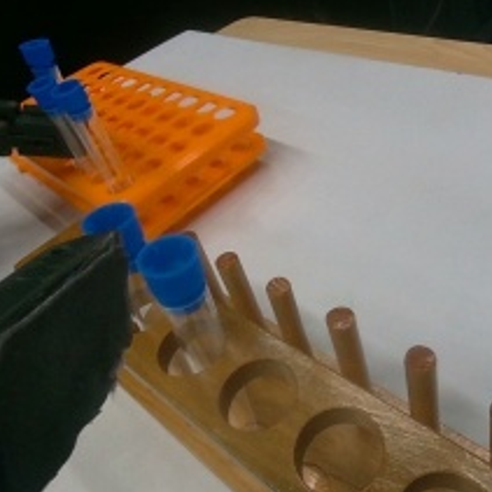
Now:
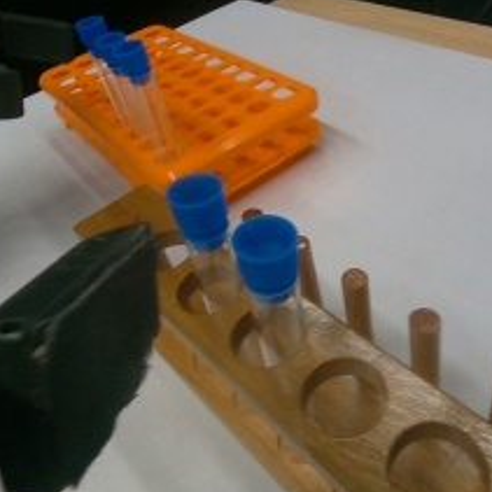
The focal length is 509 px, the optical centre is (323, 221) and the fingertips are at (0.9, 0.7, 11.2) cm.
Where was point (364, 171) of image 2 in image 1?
[308, 183]
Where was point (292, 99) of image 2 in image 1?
[234, 117]
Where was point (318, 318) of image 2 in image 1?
[234, 325]
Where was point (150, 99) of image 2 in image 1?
[94, 134]
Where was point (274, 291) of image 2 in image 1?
[182, 303]
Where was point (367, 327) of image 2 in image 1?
[299, 331]
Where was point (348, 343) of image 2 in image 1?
[263, 346]
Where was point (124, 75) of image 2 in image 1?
[65, 114]
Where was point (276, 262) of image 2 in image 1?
[178, 276]
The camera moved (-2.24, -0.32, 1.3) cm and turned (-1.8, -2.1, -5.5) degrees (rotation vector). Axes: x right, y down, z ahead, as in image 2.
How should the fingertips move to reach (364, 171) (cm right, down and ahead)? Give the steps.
In image 1: (308, 183)
Lens distortion: small
With the camera's turn undone = (308, 183) rotated by (1.8, 2.1, 5.5) degrees = (331, 167)
Disparity in x = 331 - 364 = -33 px
Pixels from centre = 331 - 323 = 8 px
Depth = (focal length * move right - pixels from centre * move ahead) / disparity = (509 * (-2.24) - 8 * 1.3) / (-33) = (-1140.16 - 10.4) / (-33) = -1150.56 / (-33) = 34.9 cm
Right of the camera = (x - centre x) * depth / focal length = (364 - 323) * 34.9 / 509 = 2.8 cm
Down from the camera = (y - centre y) * depth / focal length = (171 - 221) * 34.9 / 509 = -3.4 cm
Offset = (right, down, depth) - fingertips = (2.8, -3.4, 34.9) - (0.9, 0.7, 11.2) = (1.9, -4.1, 23.7) cm
Between the fingers? no
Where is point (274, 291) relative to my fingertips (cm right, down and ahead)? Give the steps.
In image 1: (182, 303)
Lens distortion: small
With the camera's turn undone = (182, 303) rotated by (1.8, 2.1, 5.5) degrees = (196, 273)
Disparity in x = 196 - 274 = -78 px
Pixels from centre = 196 - 323 = -127 px
Depth = (focal length * move right - pixels from centre * move ahead) / disparity = (509 * (-2.24) - (-127) * 1.3) / (-78) = (-1140.16 - (-165.1)) / (-78) = -975.06 / (-78) = 12.5 cm
Right of the camera = (x - centre x) * depth / focal length = (274 - 323) * 12.5 / 509 = -1.2 cm
Down from the camera = (y - centre y) * depth / focal length = (291 - 221) * 12.5 / 509 = 1.7 cm
Offset = (right, down, depth) - fingertips = (-1.2, 1.7, 12.5) - (0.9, 0.7, 11.2) = (-2.1, 1.0, 1.3) cm
Between the fingers? maybe
